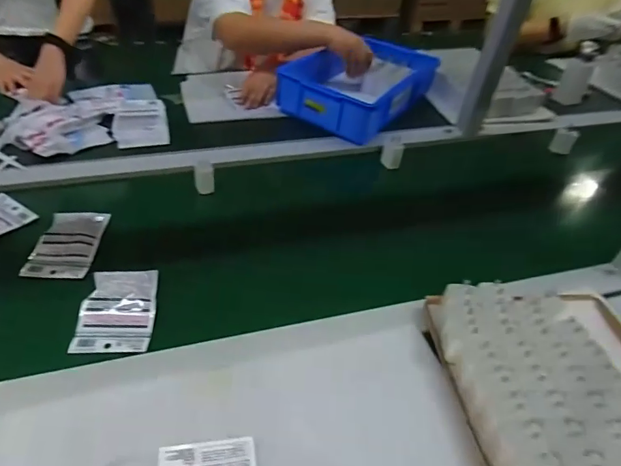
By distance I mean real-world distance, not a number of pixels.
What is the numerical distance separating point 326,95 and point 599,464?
0.734 metres

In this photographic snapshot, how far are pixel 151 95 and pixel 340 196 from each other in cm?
52.1

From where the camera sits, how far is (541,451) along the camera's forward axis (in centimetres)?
42.9

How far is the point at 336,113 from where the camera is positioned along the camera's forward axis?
0.931 meters

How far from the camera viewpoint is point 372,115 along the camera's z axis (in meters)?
0.917

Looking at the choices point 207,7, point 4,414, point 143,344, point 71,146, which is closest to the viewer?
point 4,414

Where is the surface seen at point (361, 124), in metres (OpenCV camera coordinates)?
(0.100, -0.220, 0.918)

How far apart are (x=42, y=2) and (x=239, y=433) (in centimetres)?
122.4

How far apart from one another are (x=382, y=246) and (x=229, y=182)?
1.044 feet

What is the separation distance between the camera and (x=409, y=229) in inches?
31.78

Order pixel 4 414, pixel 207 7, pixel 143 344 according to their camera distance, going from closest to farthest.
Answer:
pixel 4 414 → pixel 143 344 → pixel 207 7

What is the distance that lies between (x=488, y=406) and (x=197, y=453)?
1.007ft

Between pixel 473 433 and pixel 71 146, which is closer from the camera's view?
pixel 473 433

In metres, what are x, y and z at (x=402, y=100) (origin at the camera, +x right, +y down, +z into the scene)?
(0.207, -0.304, 1.045)

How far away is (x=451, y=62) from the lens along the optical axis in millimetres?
1199

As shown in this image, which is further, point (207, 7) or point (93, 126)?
point (207, 7)

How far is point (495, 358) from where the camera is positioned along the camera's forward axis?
50.9cm

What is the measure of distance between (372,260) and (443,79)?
56.1 cm

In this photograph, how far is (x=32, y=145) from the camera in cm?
78.9

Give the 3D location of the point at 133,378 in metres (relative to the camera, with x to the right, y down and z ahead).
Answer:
(-0.198, 0.162, 0.484)

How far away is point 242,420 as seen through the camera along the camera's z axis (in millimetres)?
478

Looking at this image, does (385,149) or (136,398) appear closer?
(136,398)

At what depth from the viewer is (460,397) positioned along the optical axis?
51.7cm
